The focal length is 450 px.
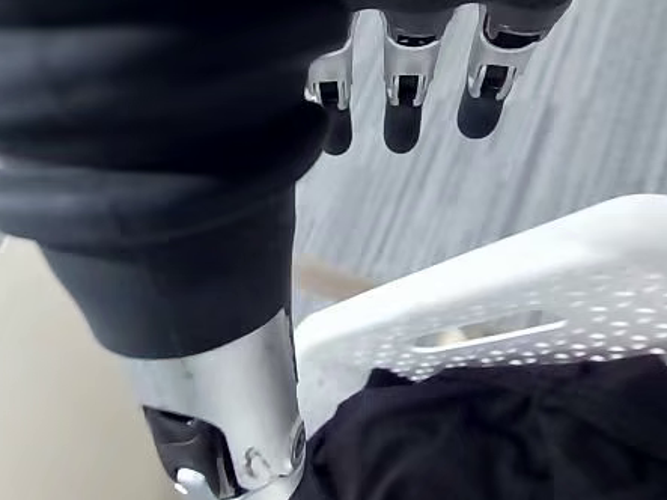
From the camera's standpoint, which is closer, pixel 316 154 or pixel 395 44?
pixel 316 154

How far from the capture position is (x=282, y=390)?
0.07m

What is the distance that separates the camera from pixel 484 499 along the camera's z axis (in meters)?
0.23

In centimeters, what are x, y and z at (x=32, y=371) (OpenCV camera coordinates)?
(-18.7, 7.5, 29.1)

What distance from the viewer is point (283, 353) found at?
6.8 centimetres

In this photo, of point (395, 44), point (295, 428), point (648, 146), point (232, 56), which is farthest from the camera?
point (648, 146)

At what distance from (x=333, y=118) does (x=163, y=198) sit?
10.9 cm

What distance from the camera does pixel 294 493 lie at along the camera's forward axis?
0.09 meters

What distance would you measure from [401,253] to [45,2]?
1.10 meters

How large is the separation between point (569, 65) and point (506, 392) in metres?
0.87

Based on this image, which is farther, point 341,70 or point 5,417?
point 5,417

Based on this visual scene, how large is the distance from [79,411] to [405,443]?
203mm

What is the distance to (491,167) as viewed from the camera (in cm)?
97.0

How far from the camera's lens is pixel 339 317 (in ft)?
0.87

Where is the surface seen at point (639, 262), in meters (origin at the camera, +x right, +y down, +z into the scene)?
(0.092, 0.004, 0.134)

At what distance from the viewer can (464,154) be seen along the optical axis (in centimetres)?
106.6

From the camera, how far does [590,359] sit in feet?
0.76

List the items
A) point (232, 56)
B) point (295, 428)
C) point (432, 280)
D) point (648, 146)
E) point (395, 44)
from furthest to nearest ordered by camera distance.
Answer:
1. point (648, 146)
2. point (432, 280)
3. point (395, 44)
4. point (295, 428)
5. point (232, 56)

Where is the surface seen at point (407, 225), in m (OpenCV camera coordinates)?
(0.187, -0.063, 1.149)

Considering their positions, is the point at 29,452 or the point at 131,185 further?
the point at 29,452

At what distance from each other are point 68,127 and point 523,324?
0.686ft

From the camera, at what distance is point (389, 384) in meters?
0.29
